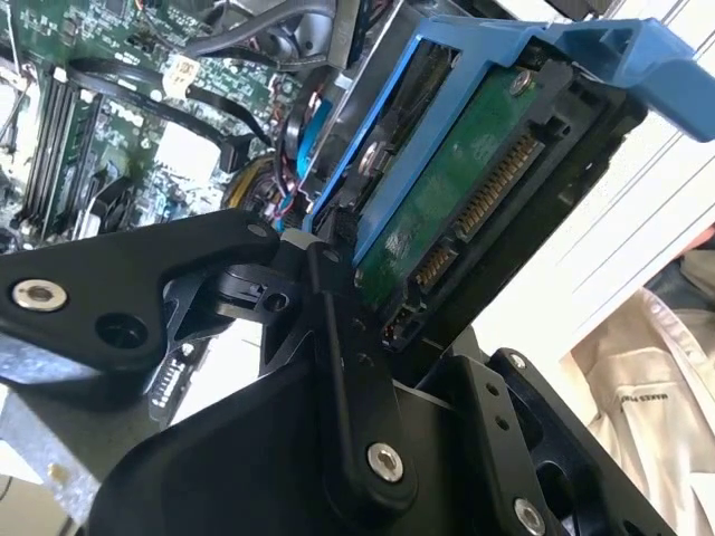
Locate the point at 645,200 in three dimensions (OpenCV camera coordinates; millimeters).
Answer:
(266, -61, 403)

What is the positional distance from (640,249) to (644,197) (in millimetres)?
58

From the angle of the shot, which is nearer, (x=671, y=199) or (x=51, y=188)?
(x=51, y=188)

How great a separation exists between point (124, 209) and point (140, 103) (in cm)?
20.1

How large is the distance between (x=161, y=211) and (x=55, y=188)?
82 mm

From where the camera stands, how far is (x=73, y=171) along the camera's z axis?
36.0cm

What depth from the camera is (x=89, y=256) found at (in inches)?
2.92

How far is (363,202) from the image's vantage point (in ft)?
0.505

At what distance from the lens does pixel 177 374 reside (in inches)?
16.61

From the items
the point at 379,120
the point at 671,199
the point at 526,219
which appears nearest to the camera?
the point at 526,219

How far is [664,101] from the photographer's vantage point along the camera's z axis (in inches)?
2.90

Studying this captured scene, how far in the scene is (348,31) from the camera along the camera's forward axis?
150mm

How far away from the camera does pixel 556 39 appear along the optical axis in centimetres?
8.9

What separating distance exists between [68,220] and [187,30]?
193mm

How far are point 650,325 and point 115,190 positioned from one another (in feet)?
2.134

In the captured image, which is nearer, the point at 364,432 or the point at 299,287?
the point at 364,432

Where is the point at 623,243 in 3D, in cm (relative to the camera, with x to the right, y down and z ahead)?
(26.1, -2.3, 42.8)

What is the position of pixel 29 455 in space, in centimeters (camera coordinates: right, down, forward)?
(-4.6, 2.7, 6.2)

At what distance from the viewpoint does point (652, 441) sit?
54.0 cm

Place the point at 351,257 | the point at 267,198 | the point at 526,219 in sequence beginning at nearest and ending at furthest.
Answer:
the point at 526,219 → the point at 351,257 → the point at 267,198

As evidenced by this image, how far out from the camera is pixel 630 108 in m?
0.078

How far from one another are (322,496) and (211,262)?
0.165 ft

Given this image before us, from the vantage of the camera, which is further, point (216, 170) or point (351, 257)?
point (216, 170)
